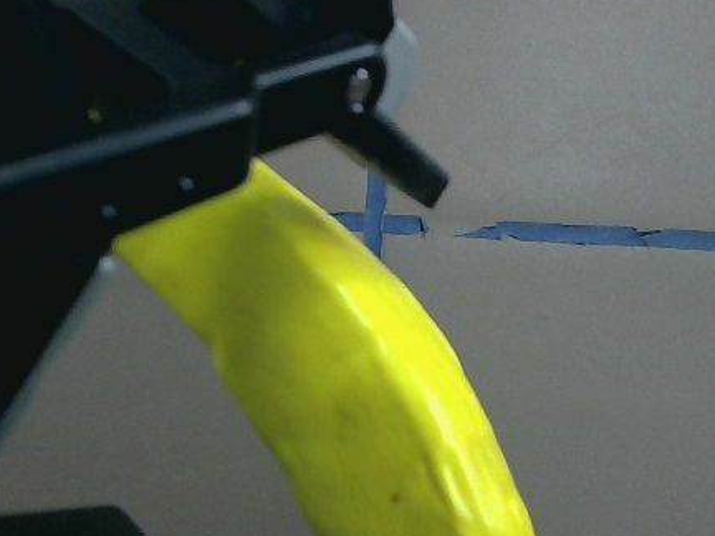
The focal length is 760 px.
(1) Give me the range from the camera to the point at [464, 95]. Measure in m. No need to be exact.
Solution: 0.39
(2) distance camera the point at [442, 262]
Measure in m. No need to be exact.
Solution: 0.36
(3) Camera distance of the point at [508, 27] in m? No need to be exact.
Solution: 0.40
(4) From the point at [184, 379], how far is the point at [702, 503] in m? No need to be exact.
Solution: 0.23
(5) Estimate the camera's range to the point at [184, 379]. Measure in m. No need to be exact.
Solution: 0.34
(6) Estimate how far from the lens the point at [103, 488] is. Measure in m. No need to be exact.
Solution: 0.32
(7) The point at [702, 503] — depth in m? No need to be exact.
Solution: 0.32
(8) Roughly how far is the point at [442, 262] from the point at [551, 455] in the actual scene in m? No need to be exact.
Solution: 0.10
